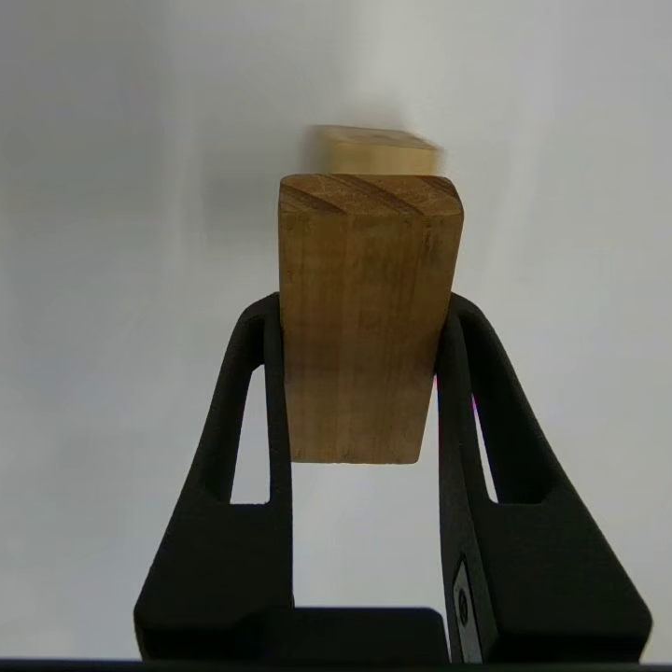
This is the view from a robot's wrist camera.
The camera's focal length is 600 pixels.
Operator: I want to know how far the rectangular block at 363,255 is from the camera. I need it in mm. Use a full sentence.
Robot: The rectangular block at 363,255 has a depth from the camera of 117 mm.
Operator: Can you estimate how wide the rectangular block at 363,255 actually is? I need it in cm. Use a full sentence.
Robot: To grasp the rectangular block at 363,255, the gripper must open about 3.3 cm.
